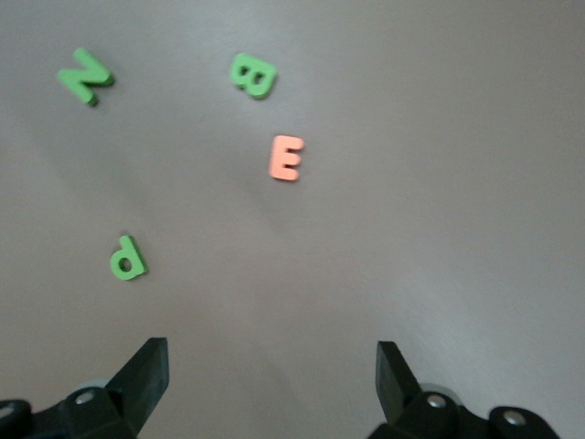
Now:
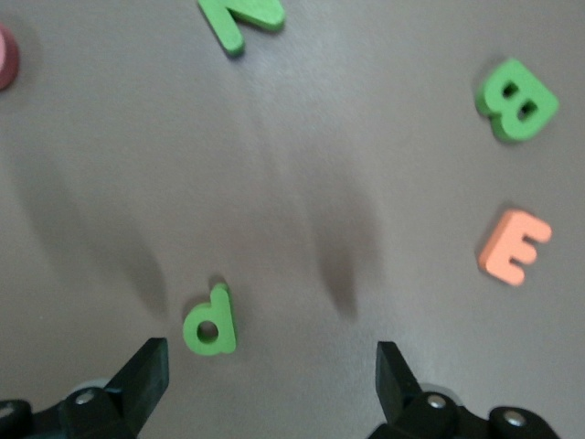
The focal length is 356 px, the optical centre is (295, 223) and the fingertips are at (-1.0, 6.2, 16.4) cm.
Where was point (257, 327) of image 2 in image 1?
[156, 255]
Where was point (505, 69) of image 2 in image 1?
[238, 61]
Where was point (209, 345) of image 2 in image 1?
[128, 272]
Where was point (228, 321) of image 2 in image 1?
[134, 254]
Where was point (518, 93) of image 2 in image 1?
[250, 70]
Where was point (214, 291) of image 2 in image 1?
[122, 239]
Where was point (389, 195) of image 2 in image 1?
[203, 152]
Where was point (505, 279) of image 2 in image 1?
[286, 178]
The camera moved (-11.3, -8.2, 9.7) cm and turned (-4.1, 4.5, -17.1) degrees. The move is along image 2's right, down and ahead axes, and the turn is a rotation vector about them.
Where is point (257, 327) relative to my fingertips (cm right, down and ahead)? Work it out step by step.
In image 1: (156, 255)
Lens distortion: small
With the camera's turn undone = (156, 255) rotated by (4.1, -4.5, 17.1) degrees = (123, 183)
Shift in y = 183 − 327 = -144 px
Pixels from centre = 183 − 223 = -40 px
Depth = (focal length × move down − pixels from centre × move ahead) / shift = (356 × (-8.2) − (-40) × 9.7) / (-144) = (-2919.2 − (-388)) / (-144) = -2531.2 / (-144) = 17.6 cm
Right of the camera = (x − centre x) × depth / focal length = (257 − 295) × 17.6 / 356 = -1.9 cm
Down from the camera = (y − centre y) × depth / focal length = (327 − 223) × 17.6 / 356 = 5.1 cm
From the fingertips = (right, down, depth) − fingertips = (-1.9, 5.1, 17.6) − (-1.0, 6.2, 16.4) = (-0.9, -1.1, 1.2) cm
Between the fingers? maybe
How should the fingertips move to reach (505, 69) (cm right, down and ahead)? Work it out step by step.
In image 1: (238, 61)
Lens distortion: small
With the camera's turn undone = (238, 61) rotated by (4.1, -4.5, 17.1) degrees = (264, 13)
Shift in x = 264 − 505 = -241 px
Pixels from centre = 264 − 295 = -31 px
Depth = (focal length × move right − pixels from centre × move ahead) / shift = (356 × (-11.3) − (-31) × 9.7) / (-241) = (-4022.8 − (-300.7)) / (-241) = -3722.1 / (-241) = 15.4 cm
Right of the camera = (x − centre x) × depth / focal length = (505 − 295) × 15.4 / 356 = 9.1 cm
Down from the camera = (y − centre y) × depth / focal length = (69 − 223) × 15.4 / 356 = -6.7 cm
From the fingertips = (right, down, depth) − fingertips = (9.1, -6.7, 15.4) − (-1.0, 6.2, 16.4) = (10.1, -12.9, -1.0) cm
Between the fingers? no
